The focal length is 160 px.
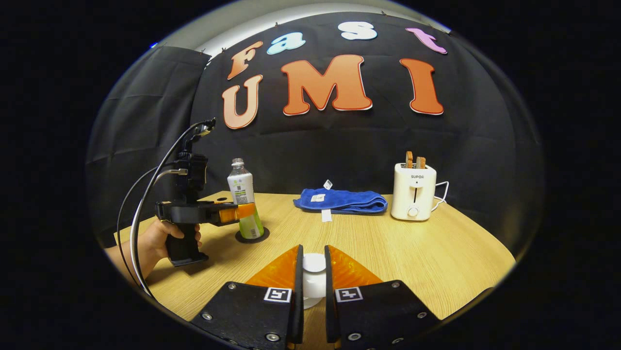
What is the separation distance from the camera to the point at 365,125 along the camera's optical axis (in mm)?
499

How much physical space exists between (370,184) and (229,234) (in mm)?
506

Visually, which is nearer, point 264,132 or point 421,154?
point 421,154

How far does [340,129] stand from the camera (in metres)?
0.533

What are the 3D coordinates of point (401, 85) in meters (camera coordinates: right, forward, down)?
(0.332, 0.396, -0.390)

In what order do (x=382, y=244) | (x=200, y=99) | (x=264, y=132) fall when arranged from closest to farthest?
(x=382, y=244) < (x=264, y=132) < (x=200, y=99)

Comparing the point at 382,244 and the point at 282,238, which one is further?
the point at 282,238

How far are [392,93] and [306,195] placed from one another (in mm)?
545

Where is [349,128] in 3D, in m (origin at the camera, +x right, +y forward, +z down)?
(0.135, 0.523, -0.207)

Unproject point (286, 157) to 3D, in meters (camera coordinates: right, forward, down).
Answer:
(-0.105, 0.634, -0.103)

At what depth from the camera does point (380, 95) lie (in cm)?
44.4

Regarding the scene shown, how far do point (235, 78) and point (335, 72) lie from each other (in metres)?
0.577

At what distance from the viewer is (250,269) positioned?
211mm

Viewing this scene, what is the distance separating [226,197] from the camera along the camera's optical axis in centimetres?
68.6

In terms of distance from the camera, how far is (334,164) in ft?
1.902

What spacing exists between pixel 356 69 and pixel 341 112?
224mm

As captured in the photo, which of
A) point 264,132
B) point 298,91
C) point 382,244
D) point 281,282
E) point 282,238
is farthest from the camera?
point 264,132

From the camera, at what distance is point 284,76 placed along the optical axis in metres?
0.544

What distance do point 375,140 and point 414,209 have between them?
1.014 feet

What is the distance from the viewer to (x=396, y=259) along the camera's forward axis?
8.19 inches

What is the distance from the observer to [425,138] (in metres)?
0.427

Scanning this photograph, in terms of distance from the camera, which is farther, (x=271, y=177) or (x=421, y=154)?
(x=271, y=177)

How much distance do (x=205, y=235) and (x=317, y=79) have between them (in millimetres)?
714
